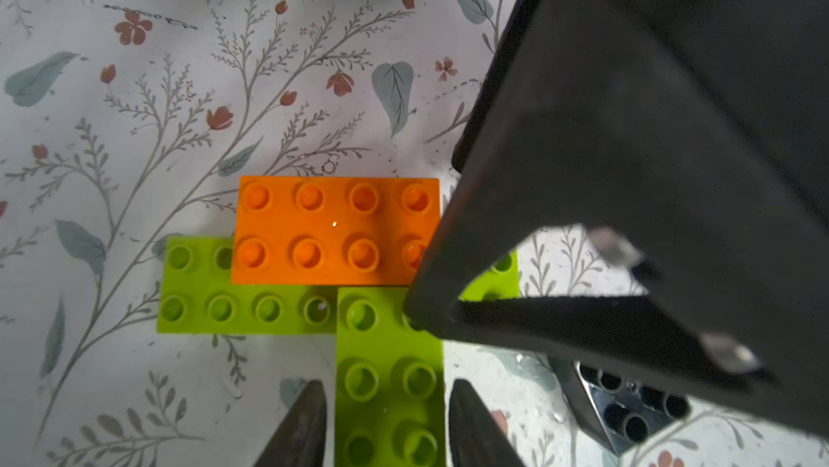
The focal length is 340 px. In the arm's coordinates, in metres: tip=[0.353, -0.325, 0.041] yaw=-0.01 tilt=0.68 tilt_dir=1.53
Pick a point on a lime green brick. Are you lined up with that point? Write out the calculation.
Lime green brick: at (387, 378)
Spot straight below the gripper: (393, 396)
Gap right in the image: about -0.001 m
Gap up in the image: about 0.006 m
Image right, in the arm's axes = (cos(yaw), sin(yaw)) = (cos(-0.01), sin(-0.01)) = (1.000, -0.010)
Image up, in the arm's axes = (-sin(yaw), cos(yaw)) = (0.010, 1.000)
Move = gap right * image right + gap up * image up = -0.001 * (1.000, -0.010) + 0.006 * (0.010, 1.000) = (-0.001, 0.006) m
Target = tip + move = (0.353, -0.325) + (-0.001, 0.006) = (0.352, -0.319) m
Length of the move = sqrt((-0.001)^2 + 0.006^2) = 0.006 m
Lined up (within 0.02 m)? 0.006 < 0.02, so yes
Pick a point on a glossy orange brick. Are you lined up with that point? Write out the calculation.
Glossy orange brick: at (337, 228)
Spot straight below the gripper: (393, 396)
Gap right in the image: about -0.016 m
Gap up in the image: about 0.045 m
Image right, in the arm's axes = (cos(yaw), sin(yaw)) = (cos(-0.01), sin(-0.01)) = (1.000, -0.010)
Image up, in the arm's axes = (-sin(yaw), cos(yaw)) = (0.010, 1.000)
Move = gap right * image right + gap up * image up = -0.016 * (1.000, -0.010) + 0.045 * (0.010, 1.000) = (-0.016, 0.045) m
Target = tip + move = (0.353, -0.325) + (-0.016, 0.045) = (0.337, -0.280) m
Length of the move = sqrt((-0.016)^2 + 0.045^2) = 0.048 m
Lined up (within 0.02 m)? 0.048 >= 0.02, so no
